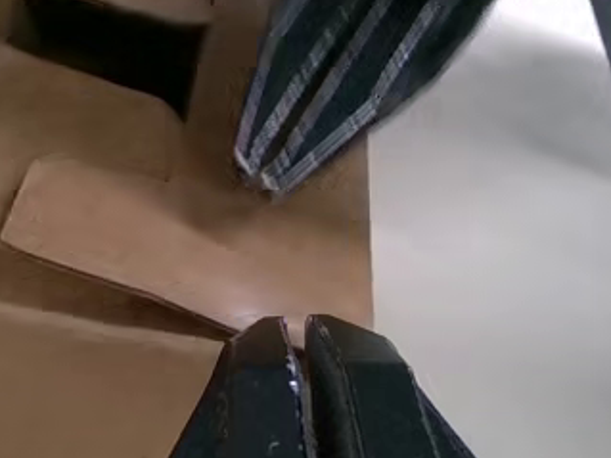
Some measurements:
the spot at pixel column 403, row 64 distance from lens: 4.4 inches
the spot at pixel column 313, row 96 depth: 4.3 inches
the spot at pixel column 150, row 148 distance from viewpoint: 4.5 inches
the spot at pixel column 184, row 183 vs the spot at pixel column 288, row 393 farther: the spot at pixel column 184, row 183
depth at the spot at pixel column 209, row 294: 4.0 inches
straight-line distance the spot at pixel column 343, row 336 to the spot at pixel column 288, row 393: 0.6 inches
distance camera to the spot at pixel column 343, row 336: 3.3 inches
Distance (the spot at pixel column 209, row 294, the spot at pixel column 313, row 96): 1.2 inches
